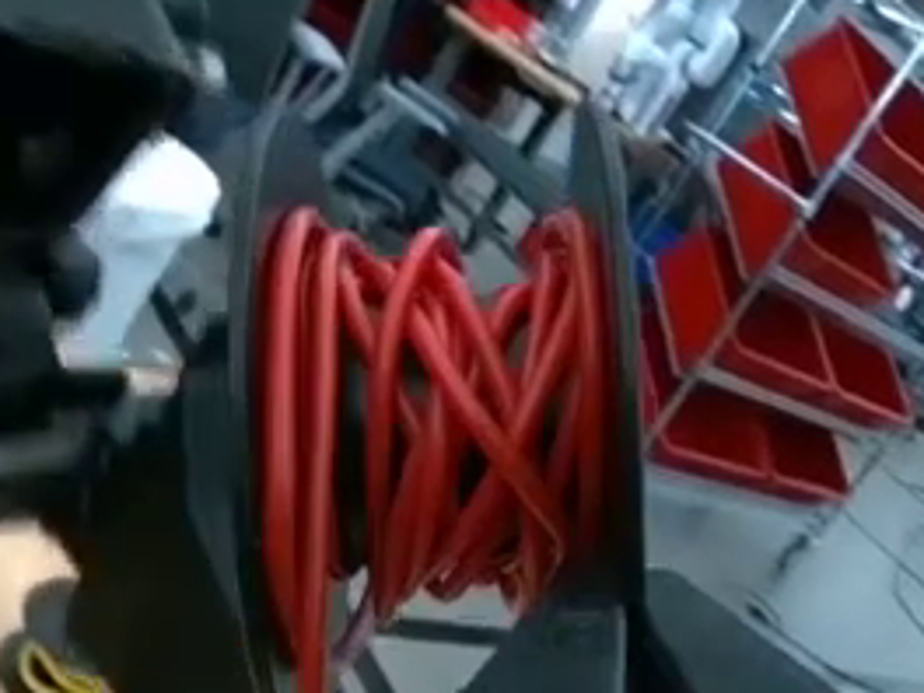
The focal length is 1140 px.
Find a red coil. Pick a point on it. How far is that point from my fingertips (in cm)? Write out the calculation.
Where the fingertips would meet: at (630, 608), depth ≈ 10.9 cm
Red coil: at (488, 386), depth ≈ 11.3 cm
Ahead = object depth − fingertip depth = 11.3 − 10.9 = 0.4 cm
Right of the fingertips ≈ -1.4 cm
Down from the fingertips ≈ -2.1 cm
Total distance = √(ahead² + right² + down²) = √(0.4² + (-1.4)² + (-2.1)²) = 2.6 cm
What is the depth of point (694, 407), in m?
3.34
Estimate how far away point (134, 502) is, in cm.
19.2
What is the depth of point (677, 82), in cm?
338.6
